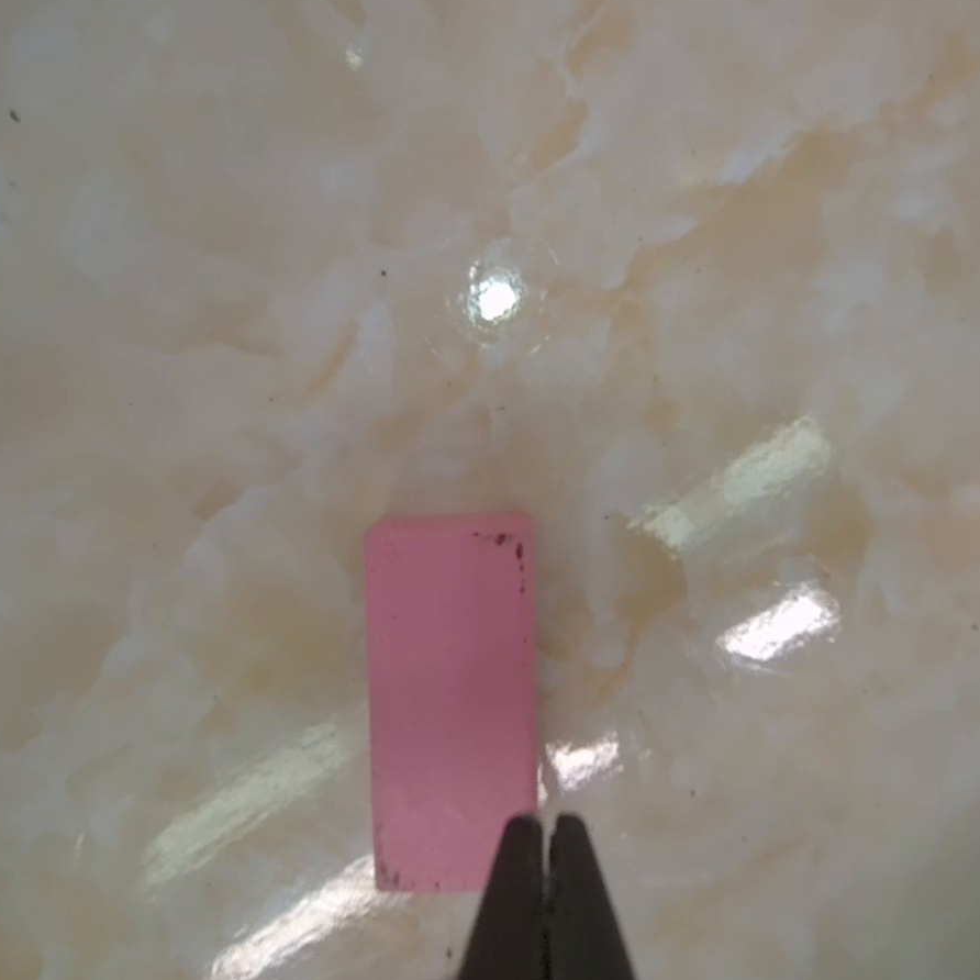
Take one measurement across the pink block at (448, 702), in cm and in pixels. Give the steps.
True size: about 2.9 cm
Endpoints: (369, 705), (535, 700)
Size in the image = sqrt((535 - 369)^2 + (705 - 700)^2) = 166 px
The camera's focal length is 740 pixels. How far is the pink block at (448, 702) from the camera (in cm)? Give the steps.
Depth = focal length * true size / size in the image = 740 * 2.9 / 166 = 12.9 cm
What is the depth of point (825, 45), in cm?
14.1
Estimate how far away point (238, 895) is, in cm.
14.7
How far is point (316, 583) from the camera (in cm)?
14.4
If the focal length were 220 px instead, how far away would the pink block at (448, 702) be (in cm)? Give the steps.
Depth = focal length * true size / size in the image = 220 * 2.9 / 166 = 3.8 cm
